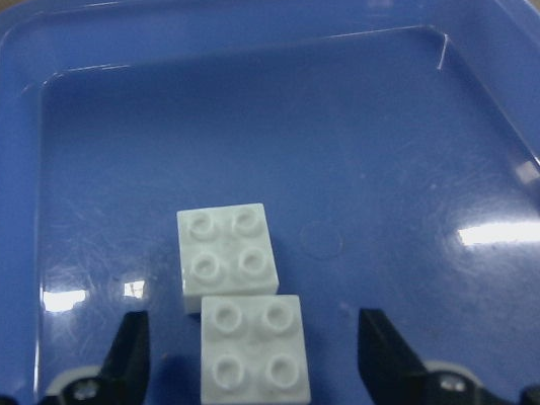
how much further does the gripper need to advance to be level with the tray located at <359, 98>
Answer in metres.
0.081 metres.

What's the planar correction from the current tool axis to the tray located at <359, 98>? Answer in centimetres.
5.7 centimetres right / 8.0 centimetres up.

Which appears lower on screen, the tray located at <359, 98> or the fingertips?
The fingertips.

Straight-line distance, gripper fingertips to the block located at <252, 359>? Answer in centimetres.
1.7 centimetres.

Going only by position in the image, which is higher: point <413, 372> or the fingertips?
The fingertips.

